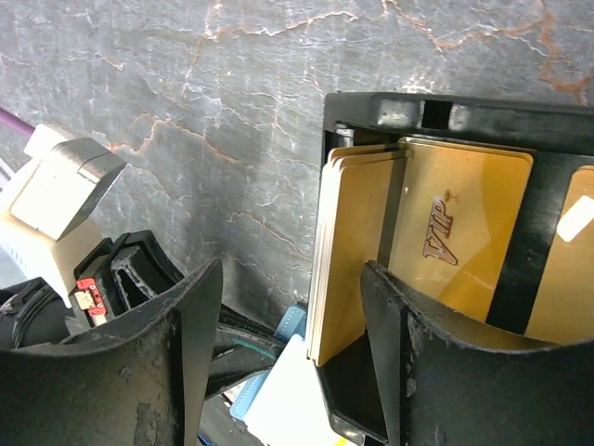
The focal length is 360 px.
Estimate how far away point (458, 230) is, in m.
0.163
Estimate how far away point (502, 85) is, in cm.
14.6
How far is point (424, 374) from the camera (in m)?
0.076
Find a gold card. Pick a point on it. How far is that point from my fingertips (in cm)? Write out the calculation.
Where the fingertips would meet: pixel (290, 267), depth ≈ 14.9 cm
Gold card: pixel (462, 190), depth ≈ 15.7 cm
Ahead = object depth - fingertip depth = 15.7 - 14.9 = 0.8 cm
Right of the fingertips ≈ 7.5 cm
Down from the fingertips ≈ -3.2 cm
Total distance = √(ahead² + right² + down²) = √(0.8² + 7.5² + (-3.2)²) = 8.2 cm
